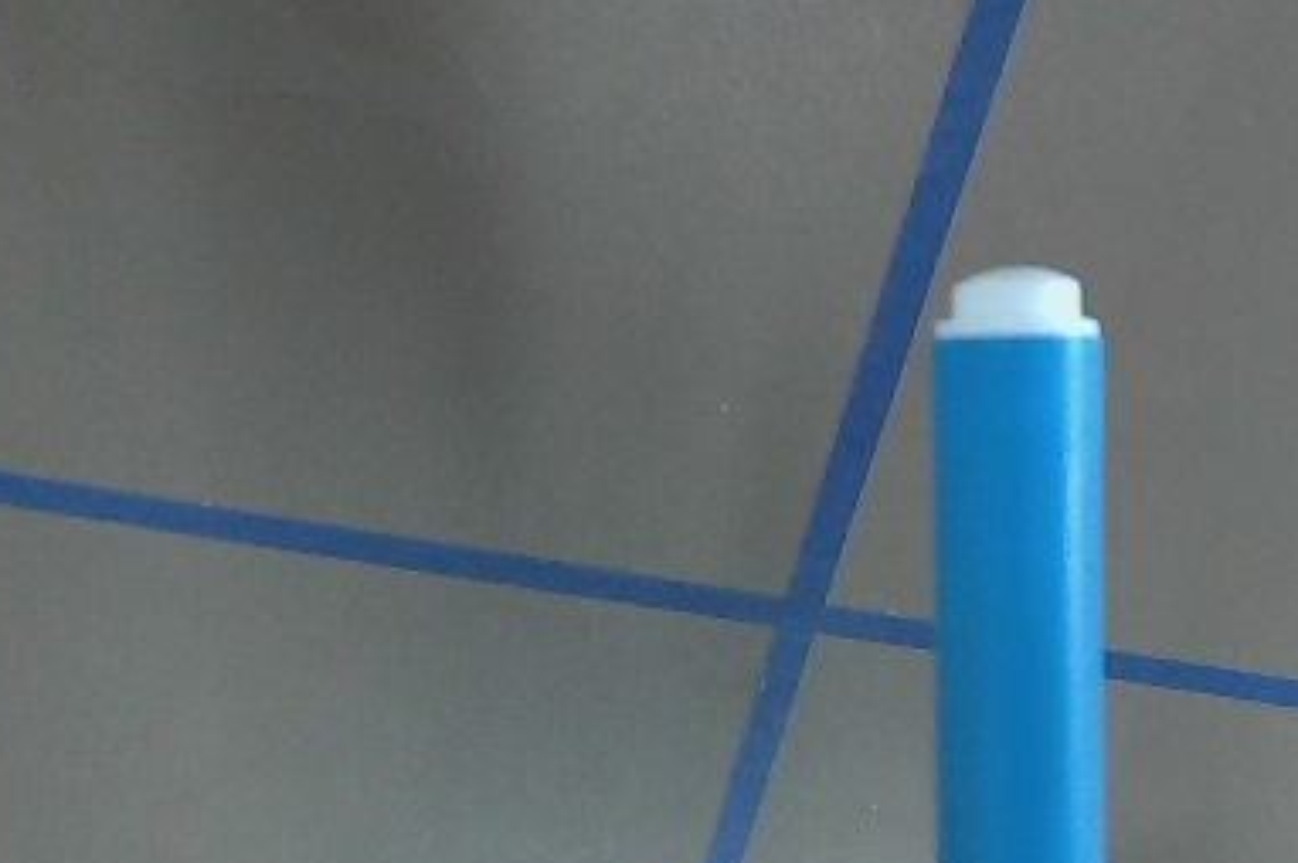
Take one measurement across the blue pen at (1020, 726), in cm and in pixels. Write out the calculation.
Physical span ~ 1.3 cm
Edges: (940, 727), (1104, 726)
Span in the image = sqrt((1104 - 940)**2 + (727 - 726)**2) = 164 px
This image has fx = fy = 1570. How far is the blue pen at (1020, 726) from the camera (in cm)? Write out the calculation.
Depth = focal length * physical span / span in the image = 1570 * 1.3 / 164 = 12.4 cm
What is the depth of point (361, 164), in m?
0.316
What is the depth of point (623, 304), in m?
0.337
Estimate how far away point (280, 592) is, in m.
0.380
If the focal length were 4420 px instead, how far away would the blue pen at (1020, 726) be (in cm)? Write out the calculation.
Depth = focal length * physical span / span in the image = 4420 * 1.3 / 164 = 35.0 cm
